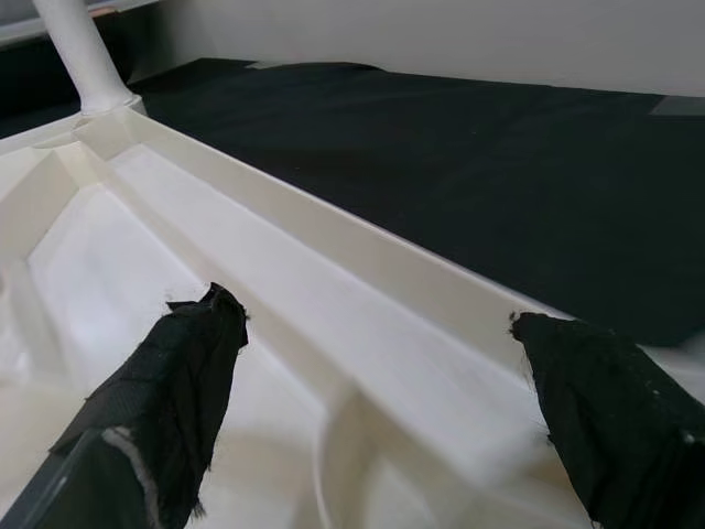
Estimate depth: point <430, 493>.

roughly 12.4 centimeters

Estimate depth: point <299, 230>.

roughly 22.9 centimeters

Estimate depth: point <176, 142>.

roughly 32.2 centimeters

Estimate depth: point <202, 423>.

roughly 7.7 centimeters

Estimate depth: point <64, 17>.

roughly 38.5 centimeters

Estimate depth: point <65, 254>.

roughly 26.4 centimeters

